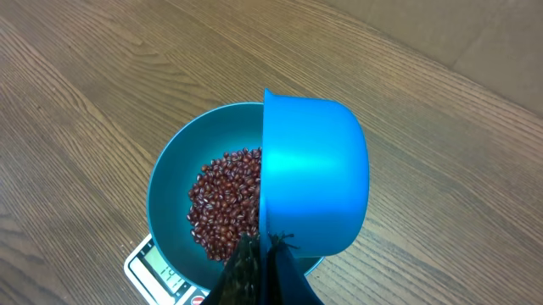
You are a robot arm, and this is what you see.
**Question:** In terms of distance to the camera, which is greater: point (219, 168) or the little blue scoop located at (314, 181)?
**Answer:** point (219, 168)

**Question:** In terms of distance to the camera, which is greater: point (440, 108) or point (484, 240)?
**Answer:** point (440, 108)

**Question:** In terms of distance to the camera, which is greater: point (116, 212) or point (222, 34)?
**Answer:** point (222, 34)

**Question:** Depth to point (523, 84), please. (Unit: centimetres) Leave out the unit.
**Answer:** 35

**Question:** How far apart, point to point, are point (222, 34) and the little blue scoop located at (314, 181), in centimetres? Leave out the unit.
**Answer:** 42

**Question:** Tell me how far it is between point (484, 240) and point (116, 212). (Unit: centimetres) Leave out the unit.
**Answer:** 43

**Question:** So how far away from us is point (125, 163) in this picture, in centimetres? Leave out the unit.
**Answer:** 36

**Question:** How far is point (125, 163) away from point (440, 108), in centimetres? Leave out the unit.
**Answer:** 43

